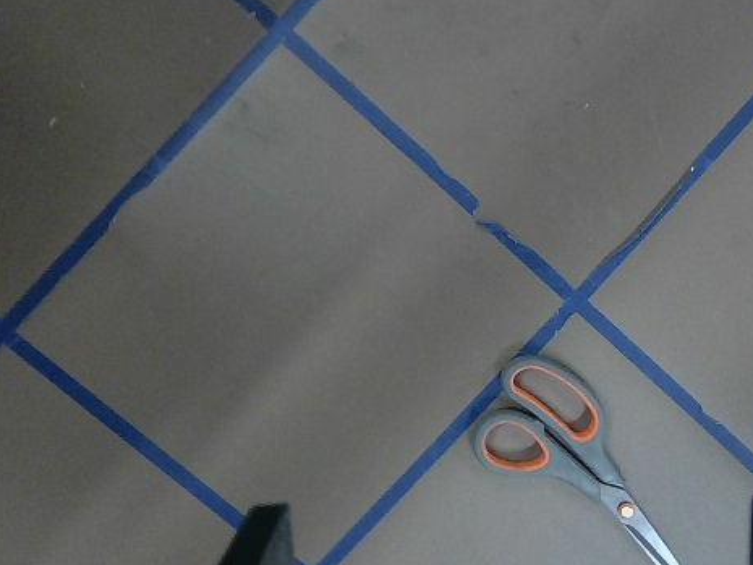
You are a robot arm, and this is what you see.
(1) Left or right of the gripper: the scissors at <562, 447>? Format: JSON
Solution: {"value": "right"}
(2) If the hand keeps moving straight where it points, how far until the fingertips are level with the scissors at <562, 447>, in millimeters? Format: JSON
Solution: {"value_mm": 296}
